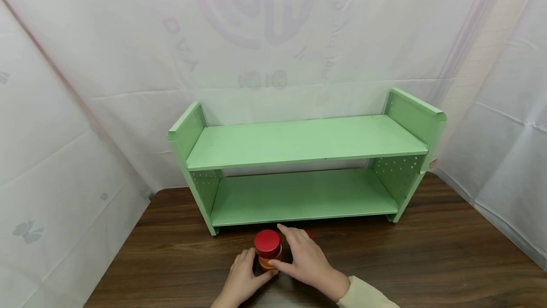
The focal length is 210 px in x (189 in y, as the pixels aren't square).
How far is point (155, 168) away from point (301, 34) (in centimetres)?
59.3

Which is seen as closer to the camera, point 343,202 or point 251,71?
point 251,71

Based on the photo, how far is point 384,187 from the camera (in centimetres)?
60.6

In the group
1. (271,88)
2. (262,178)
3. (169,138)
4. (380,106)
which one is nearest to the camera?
(169,138)

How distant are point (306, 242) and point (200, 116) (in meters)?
0.417

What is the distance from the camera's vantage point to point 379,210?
0.545 metres

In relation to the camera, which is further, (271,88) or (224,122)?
(224,122)

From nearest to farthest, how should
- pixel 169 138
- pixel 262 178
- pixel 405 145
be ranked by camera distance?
1. pixel 169 138
2. pixel 405 145
3. pixel 262 178

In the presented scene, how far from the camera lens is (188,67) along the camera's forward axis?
0.460 metres

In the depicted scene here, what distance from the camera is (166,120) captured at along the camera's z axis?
550 mm

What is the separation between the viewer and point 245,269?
1.423 ft

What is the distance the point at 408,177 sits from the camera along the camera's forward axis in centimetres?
50.1

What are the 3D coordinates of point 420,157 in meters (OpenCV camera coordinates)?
(0.323, 0.009, 0.450)

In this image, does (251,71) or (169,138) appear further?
(251,71)

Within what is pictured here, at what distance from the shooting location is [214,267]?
49.8cm

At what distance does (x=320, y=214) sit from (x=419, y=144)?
29.3 cm

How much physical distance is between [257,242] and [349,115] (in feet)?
1.384

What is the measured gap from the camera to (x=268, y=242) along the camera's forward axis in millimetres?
424

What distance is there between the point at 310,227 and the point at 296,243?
0.649 ft

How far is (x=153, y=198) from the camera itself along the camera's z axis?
72.0 centimetres

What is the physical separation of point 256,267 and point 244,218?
0.127 metres

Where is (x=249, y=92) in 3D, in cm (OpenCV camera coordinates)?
(-5.9, -16.7, 50.6)

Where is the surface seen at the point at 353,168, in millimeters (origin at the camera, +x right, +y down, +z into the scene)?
(269, 55, 696)
